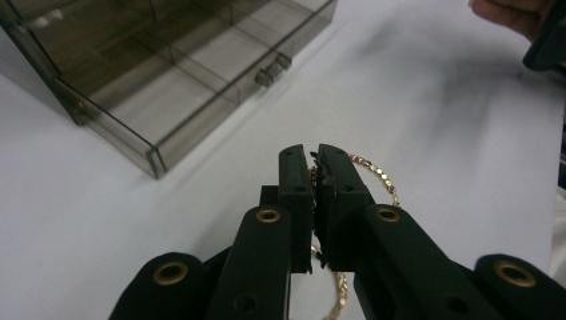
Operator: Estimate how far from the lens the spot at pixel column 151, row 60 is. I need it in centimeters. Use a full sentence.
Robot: Seen from the camera, the spot at pixel column 151, row 60 lies at a depth of 22.7 cm.
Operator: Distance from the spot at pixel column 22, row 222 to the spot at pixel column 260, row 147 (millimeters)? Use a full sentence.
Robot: The estimated distance from the spot at pixel column 22, row 222 to the spot at pixel column 260, row 147 is 141 mm.
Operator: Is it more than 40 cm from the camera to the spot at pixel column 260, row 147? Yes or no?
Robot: no
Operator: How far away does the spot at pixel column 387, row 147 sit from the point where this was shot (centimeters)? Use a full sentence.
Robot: The distance between the lens and the spot at pixel column 387, row 147 is 21.2 cm.
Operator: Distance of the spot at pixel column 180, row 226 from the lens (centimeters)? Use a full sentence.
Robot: The distance between the lens and the spot at pixel column 180, row 226 is 16.6 cm.
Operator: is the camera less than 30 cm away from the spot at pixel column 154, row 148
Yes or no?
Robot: yes
